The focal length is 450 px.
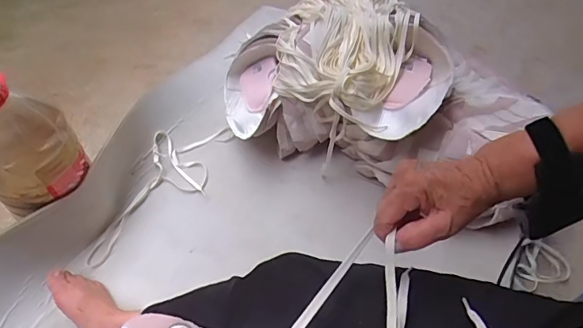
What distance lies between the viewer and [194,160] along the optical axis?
927 mm

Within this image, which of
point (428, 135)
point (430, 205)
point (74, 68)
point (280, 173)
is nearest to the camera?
point (430, 205)

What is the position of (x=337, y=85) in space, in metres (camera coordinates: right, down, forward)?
(0.075, -0.130, 0.748)

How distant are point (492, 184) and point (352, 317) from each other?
0.169m

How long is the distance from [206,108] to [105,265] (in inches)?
15.62

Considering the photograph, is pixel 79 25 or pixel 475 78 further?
pixel 79 25

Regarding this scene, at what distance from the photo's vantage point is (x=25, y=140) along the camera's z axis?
62.8cm

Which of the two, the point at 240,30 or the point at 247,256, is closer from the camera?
the point at 247,256

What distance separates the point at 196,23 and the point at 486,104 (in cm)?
73.9

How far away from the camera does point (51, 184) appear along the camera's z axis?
68.0cm

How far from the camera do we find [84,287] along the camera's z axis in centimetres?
72.5

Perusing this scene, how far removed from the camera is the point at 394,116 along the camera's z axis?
0.767 metres

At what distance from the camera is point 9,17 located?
3.986 feet

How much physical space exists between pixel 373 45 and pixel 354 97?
0.359 feet

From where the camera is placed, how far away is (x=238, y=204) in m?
0.855

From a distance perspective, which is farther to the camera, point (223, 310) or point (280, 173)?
point (280, 173)

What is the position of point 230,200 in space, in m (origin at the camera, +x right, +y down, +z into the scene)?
(-0.116, 0.069, 0.857)

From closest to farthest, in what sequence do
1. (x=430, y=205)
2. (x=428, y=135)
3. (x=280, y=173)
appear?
(x=430, y=205)
(x=428, y=135)
(x=280, y=173)

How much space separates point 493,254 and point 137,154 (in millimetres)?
709

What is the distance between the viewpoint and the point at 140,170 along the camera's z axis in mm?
895

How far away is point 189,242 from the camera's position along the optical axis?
2.709 ft

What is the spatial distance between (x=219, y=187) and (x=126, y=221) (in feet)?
0.596

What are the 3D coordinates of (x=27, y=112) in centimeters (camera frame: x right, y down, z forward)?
(-36.9, -7.2, 63.5)
